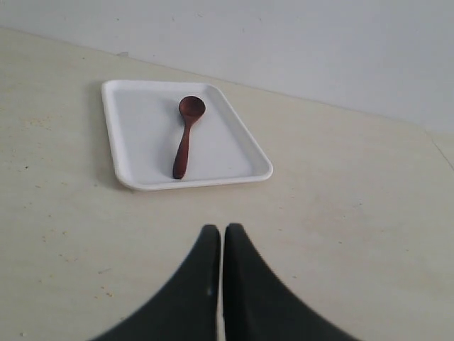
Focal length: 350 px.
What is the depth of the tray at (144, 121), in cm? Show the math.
Real size ≈ 19.5 cm
Edges: (109, 137), (244, 126)
Apparent size = sqrt((244 - 109)^2 + (137 - 126)^2) = 135 px
Distance = focal length * real size / apparent size = 350 * 19.5 / 135 = 50.6 cm
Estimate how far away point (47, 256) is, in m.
0.298
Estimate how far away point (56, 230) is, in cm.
32.0
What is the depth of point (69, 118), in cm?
46.5
